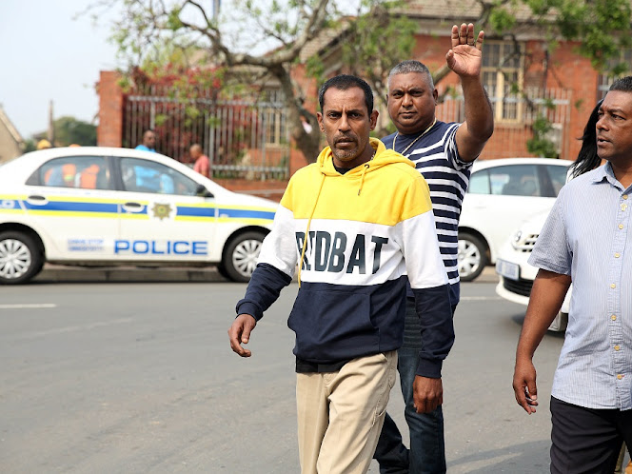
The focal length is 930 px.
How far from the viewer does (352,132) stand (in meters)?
3.18

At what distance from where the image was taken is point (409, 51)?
1792 cm

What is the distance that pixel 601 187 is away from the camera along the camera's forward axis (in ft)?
9.59

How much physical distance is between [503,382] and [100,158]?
6721 mm

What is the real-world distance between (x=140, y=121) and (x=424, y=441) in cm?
1664

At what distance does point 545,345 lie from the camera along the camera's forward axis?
7977mm

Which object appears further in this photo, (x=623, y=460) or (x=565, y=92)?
(x=565, y=92)

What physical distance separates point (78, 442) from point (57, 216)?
22.2 feet

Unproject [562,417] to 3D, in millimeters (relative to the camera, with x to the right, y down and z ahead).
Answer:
(764, 560, 2886)

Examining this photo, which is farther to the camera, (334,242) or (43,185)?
(43,185)

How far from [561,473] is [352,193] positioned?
44.1 inches

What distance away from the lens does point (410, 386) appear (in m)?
3.67

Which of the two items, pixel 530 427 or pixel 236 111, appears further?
pixel 236 111

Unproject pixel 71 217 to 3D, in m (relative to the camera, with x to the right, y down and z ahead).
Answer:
(-3.01, -0.24, 11.41)

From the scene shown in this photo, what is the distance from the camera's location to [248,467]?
183 inches

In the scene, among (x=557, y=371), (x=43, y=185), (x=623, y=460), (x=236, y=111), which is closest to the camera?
(x=557, y=371)

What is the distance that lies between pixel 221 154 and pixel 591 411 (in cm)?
1692

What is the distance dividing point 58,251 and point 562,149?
13247 mm

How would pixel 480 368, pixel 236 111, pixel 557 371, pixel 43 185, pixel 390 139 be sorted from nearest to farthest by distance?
pixel 557 371, pixel 390 139, pixel 480 368, pixel 43 185, pixel 236 111

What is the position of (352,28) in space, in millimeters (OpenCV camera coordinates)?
(701, -3996, 17739)

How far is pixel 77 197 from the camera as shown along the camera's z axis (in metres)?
11.4

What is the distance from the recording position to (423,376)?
10.2ft

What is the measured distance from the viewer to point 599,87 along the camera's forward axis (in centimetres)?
2359
